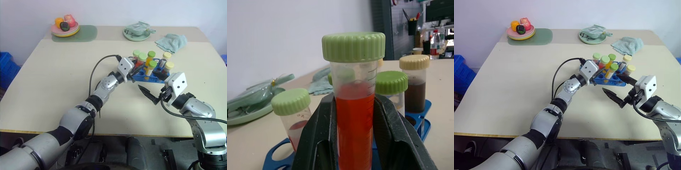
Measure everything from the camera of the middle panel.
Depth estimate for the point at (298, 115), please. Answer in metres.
0.123 m.
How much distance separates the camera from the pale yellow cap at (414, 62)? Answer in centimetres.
17.0 cm.
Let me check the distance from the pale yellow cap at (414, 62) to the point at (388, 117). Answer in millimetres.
130 mm.
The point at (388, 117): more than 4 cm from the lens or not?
Yep.
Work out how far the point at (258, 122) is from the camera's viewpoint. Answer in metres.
0.334 m.
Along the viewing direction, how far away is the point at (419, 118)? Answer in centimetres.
18.0 cm.
